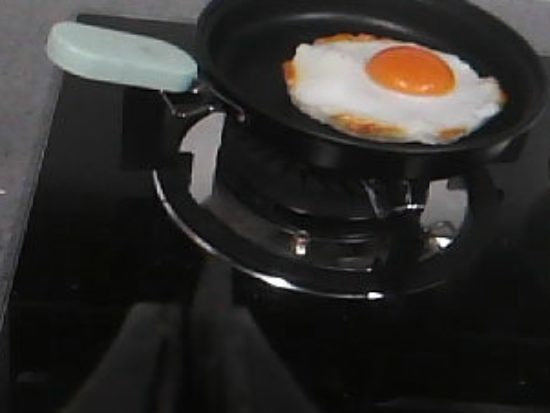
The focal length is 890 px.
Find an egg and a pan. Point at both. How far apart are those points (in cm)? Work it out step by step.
Egg: pixel (377, 88), depth ≈ 42.2 cm
Pan: pixel (253, 24), depth ≈ 46.3 cm
Difference across the image ≈ 6.7 cm
Depth difference = 46.3 - 42.2 = 4.1 cm
Total distance = √(difference across the image² + depth difference²) = √(6.7² + 4.1²) = 7.9 cm
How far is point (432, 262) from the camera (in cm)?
42.4
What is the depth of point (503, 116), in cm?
41.2
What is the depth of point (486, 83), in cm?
43.9
